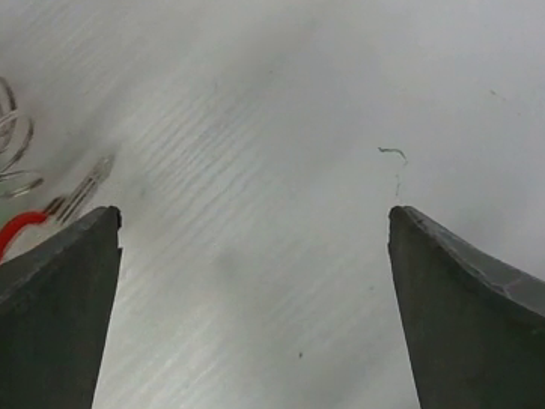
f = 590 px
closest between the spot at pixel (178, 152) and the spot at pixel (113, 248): spot at pixel (113, 248)
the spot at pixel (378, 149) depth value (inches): 8
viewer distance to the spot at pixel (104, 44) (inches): 9
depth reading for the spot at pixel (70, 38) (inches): 9
